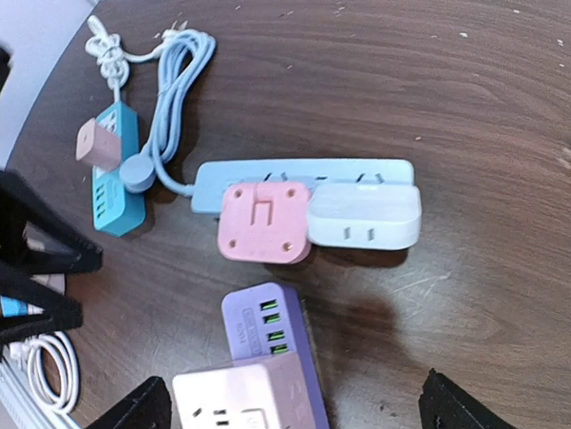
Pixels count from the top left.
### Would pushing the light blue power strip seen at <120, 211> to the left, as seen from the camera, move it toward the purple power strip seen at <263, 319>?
no

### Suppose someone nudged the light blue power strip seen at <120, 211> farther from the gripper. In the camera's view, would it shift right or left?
left

